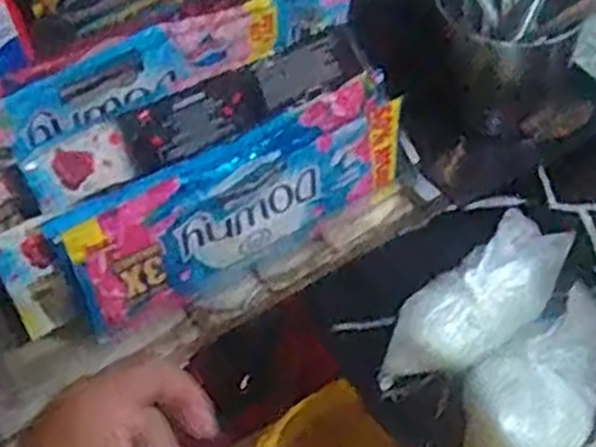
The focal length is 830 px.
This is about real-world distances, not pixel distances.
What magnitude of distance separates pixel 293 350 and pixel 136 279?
0.407 meters

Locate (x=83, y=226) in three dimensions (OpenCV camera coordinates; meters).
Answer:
(-0.125, 0.002, 0.482)

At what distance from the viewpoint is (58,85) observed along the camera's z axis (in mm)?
471

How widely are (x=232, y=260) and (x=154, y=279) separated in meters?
0.056

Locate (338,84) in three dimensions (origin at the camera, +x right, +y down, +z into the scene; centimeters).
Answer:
(2.7, -9.3, 55.5)

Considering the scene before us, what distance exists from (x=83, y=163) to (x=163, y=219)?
63mm

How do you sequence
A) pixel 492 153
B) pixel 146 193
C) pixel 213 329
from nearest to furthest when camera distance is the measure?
pixel 146 193, pixel 213 329, pixel 492 153

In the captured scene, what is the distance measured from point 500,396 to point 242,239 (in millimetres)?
191

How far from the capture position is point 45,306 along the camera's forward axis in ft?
1.665

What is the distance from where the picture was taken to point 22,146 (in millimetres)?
480

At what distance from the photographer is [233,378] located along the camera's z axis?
2.814ft

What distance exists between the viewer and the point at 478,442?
52.5 centimetres

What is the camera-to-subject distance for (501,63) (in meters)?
0.599

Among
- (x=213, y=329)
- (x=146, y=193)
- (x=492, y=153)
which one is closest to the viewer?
(x=146, y=193)

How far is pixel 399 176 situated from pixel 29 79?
0.259 metres

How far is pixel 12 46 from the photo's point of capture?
0.520 metres

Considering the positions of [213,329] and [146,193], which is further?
[213,329]

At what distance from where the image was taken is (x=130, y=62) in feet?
1.602

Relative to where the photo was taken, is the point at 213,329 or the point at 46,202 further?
the point at 213,329

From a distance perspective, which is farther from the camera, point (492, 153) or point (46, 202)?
point (492, 153)

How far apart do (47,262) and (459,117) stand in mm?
318

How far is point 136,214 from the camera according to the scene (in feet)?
1.600

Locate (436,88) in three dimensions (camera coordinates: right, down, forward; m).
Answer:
(0.102, -0.099, 0.612)
